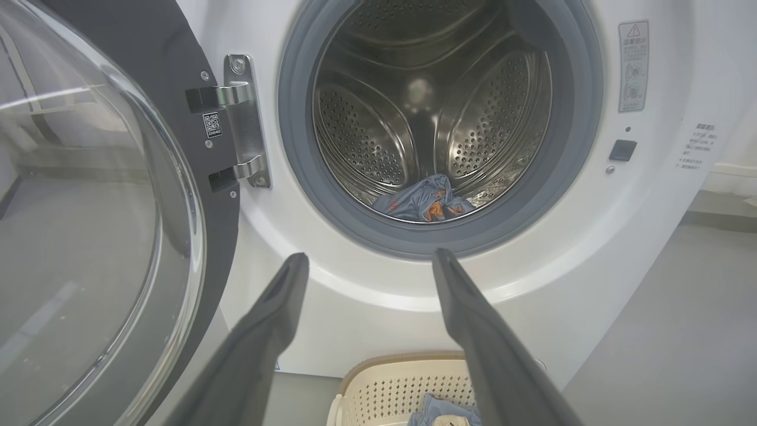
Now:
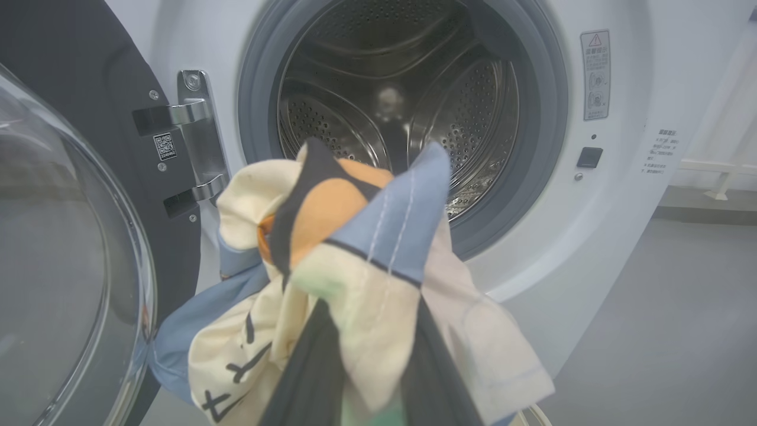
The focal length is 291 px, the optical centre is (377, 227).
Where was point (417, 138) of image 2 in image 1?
[445, 130]
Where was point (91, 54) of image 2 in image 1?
[153, 35]
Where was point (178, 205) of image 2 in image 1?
[220, 181]
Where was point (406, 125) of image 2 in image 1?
[434, 117]
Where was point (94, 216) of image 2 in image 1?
[151, 184]
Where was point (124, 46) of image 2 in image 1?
[181, 29]
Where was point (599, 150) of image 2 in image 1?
[633, 143]
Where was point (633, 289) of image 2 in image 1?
[662, 295]
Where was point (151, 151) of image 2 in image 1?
[201, 128]
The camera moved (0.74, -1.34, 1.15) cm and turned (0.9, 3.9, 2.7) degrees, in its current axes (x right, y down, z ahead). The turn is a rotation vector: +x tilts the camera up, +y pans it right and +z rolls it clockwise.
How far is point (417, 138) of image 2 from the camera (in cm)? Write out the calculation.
Match in image 1: (445, 130)
Lens distortion: small
Without the rotation = (445, 130) rotated by (-0.9, -3.9, -2.7) degrees = (420, 134)
Disparity in y = 134 - 138 = -4 px, too small to triangulate
Depth ≈ 64.3 cm
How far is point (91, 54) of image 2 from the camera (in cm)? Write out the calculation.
Match in image 1: (153, 35)
Lens distortion: too large to triangulate
Depth ≈ 18.0 cm
